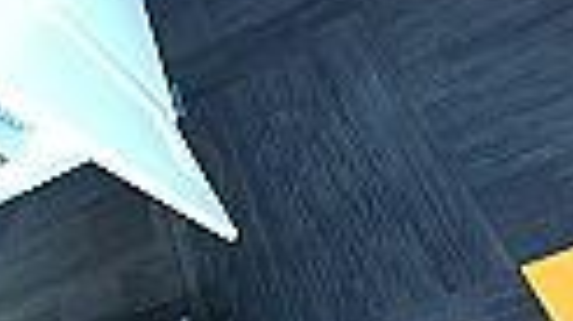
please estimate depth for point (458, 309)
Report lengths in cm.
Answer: 77.4
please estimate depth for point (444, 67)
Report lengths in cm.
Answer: 96.2
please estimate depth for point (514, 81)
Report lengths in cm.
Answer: 91.4
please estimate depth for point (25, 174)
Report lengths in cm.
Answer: 102.7
